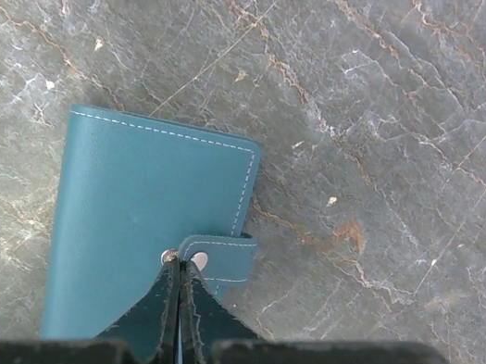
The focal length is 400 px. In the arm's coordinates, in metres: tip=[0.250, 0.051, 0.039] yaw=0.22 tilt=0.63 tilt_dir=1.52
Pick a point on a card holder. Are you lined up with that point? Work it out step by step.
Card holder: pixel (137, 213)
Spot straight below the gripper: (173, 255)
Error right in the image ≈ -0.013 m
Error up in the image ≈ 0.018 m
Image right, in the arm's axes = (cos(yaw), sin(yaw)) = (cos(0.22), sin(0.22)) = (0.976, 0.218)
Image up, in the arm's axes = (-sin(yaw), cos(yaw)) = (-0.218, 0.976)
Move = error right × image right + error up × image up = -0.013 × (0.976, 0.218) + 0.018 × (-0.218, 0.976) = (-0.017, 0.015) m
Goal = tip + move = (0.250, 0.051) + (-0.017, 0.015) = (0.233, 0.066) m
Length of the move = √((-0.017)² + 0.015²) = 0.023 m
Lined up (within 0.02 m)? 0.023 ≥ 0.02, so no
